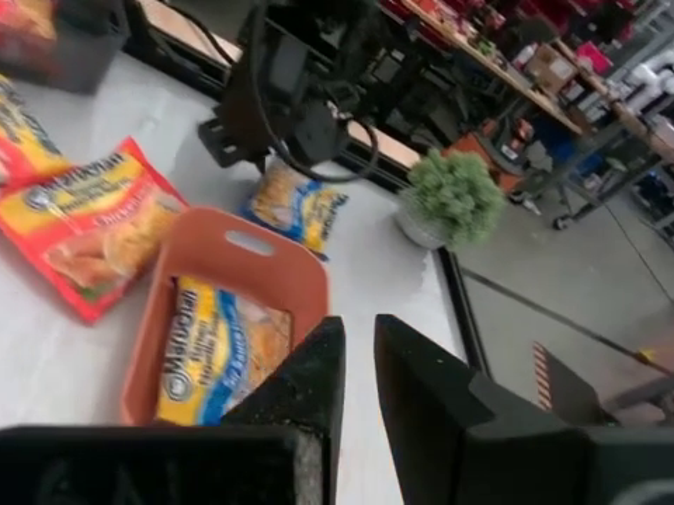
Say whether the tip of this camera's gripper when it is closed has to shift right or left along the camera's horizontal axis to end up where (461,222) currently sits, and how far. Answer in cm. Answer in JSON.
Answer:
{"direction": "right", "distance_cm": 15.6}

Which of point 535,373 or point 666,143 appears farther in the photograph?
point 666,143

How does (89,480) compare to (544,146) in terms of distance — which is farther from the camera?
(544,146)

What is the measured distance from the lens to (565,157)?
3471mm

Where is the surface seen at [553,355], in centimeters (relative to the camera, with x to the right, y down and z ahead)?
(118.2, 56.5, 253.8)

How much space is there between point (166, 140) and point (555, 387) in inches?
93.71

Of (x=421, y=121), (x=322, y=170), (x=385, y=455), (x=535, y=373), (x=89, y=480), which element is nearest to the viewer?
(x=89, y=480)

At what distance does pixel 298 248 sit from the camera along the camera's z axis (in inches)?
15.69

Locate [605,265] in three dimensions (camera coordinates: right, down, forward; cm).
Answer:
(229.7, 11.5, 399.8)

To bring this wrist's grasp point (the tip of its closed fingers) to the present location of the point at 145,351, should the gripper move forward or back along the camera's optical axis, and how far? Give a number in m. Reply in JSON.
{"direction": "forward", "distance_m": 0.212}

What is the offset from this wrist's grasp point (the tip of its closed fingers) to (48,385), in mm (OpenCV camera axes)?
(-197, 69, 180)

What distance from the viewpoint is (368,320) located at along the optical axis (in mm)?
524

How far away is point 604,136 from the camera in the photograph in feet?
10.811

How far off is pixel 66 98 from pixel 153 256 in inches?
8.66

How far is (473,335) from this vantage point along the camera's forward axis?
60.6 centimetres

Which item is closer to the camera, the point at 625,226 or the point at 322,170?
the point at 322,170

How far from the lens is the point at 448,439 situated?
6.3 centimetres

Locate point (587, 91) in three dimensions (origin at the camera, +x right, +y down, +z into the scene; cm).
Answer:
(184.3, -118.7, 343.6)

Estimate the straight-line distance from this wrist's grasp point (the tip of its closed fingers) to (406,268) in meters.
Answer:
0.532

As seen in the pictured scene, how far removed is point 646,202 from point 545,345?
11.653 ft

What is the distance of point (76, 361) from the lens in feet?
1.013

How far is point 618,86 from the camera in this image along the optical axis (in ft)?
10.425

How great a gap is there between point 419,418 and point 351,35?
0.356 meters

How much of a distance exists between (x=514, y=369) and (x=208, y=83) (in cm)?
207.5

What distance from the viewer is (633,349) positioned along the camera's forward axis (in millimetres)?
3233

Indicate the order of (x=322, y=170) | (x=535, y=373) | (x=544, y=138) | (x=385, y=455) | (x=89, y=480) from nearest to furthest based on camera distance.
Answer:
(x=89, y=480)
(x=385, y=455)
(x=322, y=170)
(x=535, y=373)
(x=544, y=138)

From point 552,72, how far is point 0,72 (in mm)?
3586
